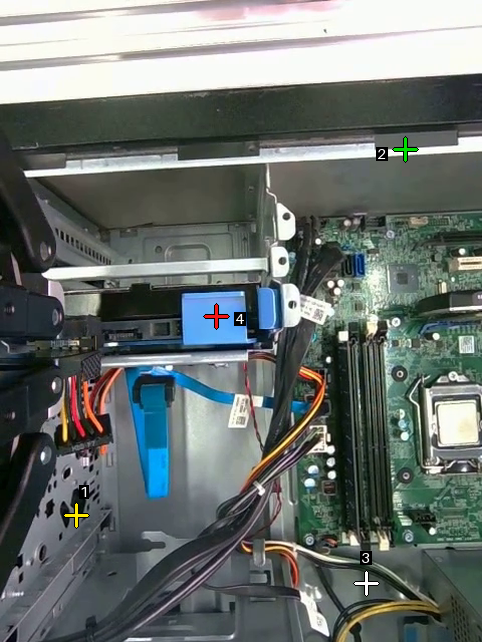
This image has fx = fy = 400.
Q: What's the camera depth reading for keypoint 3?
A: 29.7cm
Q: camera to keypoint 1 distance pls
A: 26.5cm
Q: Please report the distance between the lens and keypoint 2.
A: 15.3cm
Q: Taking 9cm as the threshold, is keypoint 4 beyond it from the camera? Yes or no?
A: Yes
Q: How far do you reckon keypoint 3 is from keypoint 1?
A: 21.8cm
